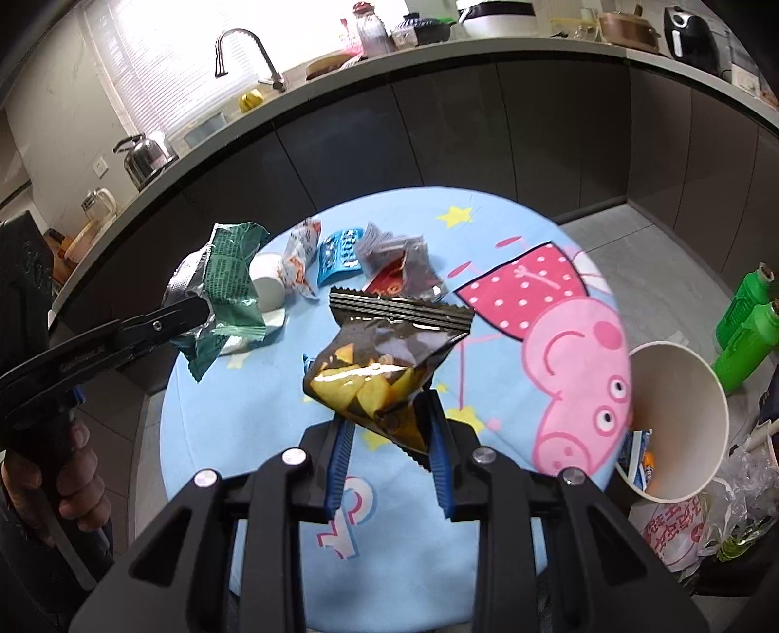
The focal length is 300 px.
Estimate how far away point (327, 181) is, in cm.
79.2
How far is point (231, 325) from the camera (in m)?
0.156
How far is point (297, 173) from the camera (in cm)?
75.0
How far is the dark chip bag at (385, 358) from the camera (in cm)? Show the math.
Actual size ≈ 4.6 cm
Endpoints: (364, 427), (404, 298)
Size in the image = √((404 - 364)² + (427 - 298)²) = 135 px
Depth = focal length × actual size / size in the image = 300 × 4.6 / 135 = 10.2 cm
